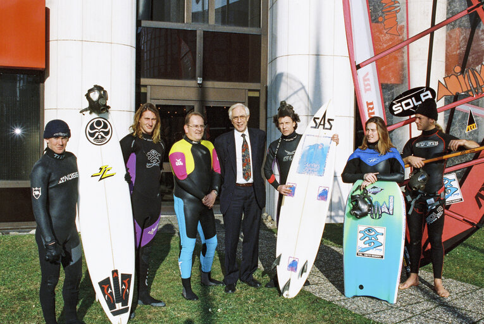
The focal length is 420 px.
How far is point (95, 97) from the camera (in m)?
3.297
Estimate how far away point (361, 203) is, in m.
3.656
